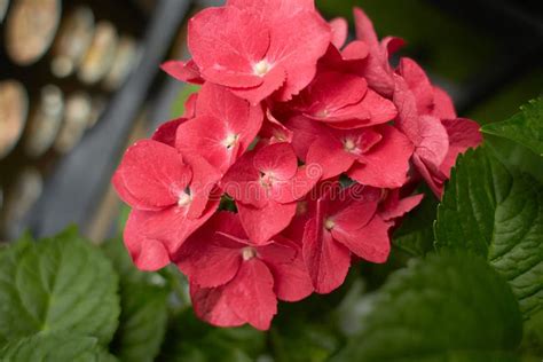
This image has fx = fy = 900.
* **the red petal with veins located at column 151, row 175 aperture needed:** 2 centimetres
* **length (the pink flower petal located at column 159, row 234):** 3 centimetres
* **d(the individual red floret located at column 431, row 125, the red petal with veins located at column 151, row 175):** 8 centimetres
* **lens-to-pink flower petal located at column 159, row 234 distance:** 25 centimetres
